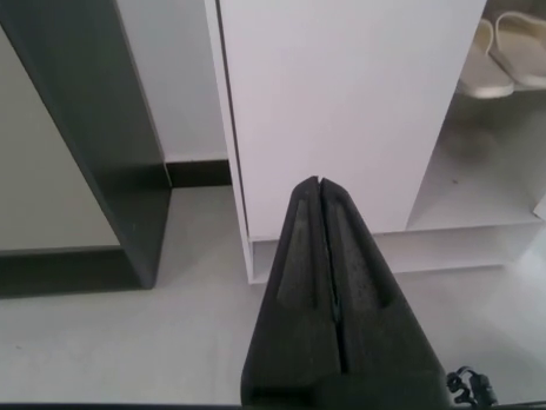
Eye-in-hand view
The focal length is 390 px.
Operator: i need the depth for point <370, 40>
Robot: Somewhere near 336 millimeters.
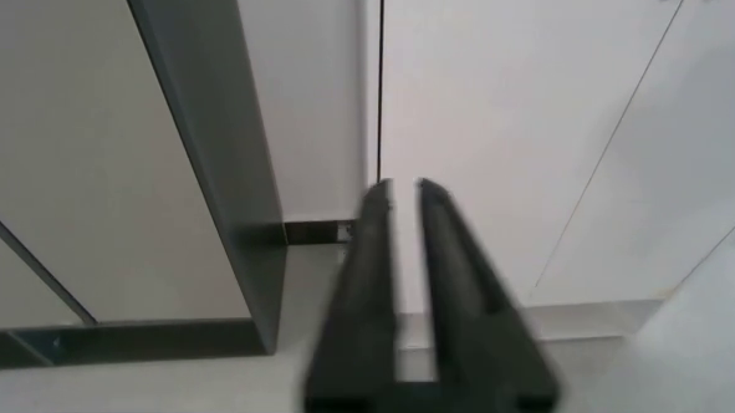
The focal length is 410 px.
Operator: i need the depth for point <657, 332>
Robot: Somewhere near 689 millimeters.
